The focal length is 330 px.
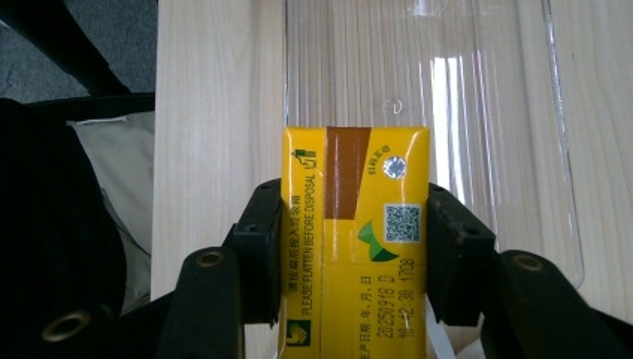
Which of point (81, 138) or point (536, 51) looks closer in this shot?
point (536, 51)

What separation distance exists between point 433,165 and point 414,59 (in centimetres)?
8.9

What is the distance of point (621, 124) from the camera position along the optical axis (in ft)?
0.844

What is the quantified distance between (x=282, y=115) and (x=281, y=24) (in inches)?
3.13

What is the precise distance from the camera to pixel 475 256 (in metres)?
0.061

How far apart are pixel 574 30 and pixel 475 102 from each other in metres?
0.107

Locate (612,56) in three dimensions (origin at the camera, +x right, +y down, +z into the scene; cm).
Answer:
(24.4, -10.1, 26.5)

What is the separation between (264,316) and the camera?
0.219 ft

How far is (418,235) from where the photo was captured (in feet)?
0.239

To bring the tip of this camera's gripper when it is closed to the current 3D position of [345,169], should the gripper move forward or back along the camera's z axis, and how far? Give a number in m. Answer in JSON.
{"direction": "back", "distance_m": 0.038}

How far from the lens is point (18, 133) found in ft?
1.056

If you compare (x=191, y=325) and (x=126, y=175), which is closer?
(x=191, y=325)

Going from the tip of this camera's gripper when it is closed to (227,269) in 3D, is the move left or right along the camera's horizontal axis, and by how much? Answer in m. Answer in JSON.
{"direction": "left", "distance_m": 0.024}

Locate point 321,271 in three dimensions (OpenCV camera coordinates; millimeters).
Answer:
(1, 21, 73)

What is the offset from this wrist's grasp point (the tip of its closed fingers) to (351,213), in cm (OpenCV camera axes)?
(-0.1, 0.1, -4.0)

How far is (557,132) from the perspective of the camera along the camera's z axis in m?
0.256

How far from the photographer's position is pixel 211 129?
0.847 ft

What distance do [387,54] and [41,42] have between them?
40.1 centimetres

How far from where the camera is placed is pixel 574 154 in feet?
0.832

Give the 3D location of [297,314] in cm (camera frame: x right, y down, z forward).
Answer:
(-0.4, 3.1, 7.5)

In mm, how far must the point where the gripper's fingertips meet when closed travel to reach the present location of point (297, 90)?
171

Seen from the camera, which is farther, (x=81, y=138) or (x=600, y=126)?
(x=81, y=138)

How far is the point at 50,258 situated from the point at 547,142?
433 millimetres

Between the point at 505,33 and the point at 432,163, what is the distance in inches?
5.08

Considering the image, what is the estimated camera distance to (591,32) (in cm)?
26.8

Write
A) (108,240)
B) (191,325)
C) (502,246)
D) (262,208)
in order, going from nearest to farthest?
1. (191,325)
2. (262,208)
3. (502,246)
4. (108,240)

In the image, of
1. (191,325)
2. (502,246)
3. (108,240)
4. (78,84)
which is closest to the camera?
(191,325)
